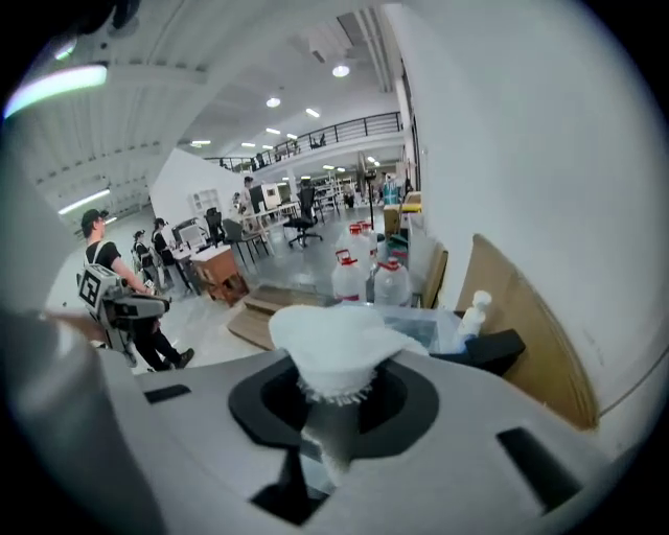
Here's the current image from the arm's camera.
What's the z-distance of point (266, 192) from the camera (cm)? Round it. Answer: Looks like 266 centimetres.
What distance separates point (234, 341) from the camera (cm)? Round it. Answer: Estimated at 144 centimetres.
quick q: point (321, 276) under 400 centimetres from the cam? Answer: Yes.
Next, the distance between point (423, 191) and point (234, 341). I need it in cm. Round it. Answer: Straight line: 280 centimetres.
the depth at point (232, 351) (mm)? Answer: Looks like 1317 millimetres.
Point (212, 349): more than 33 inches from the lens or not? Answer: Yes.
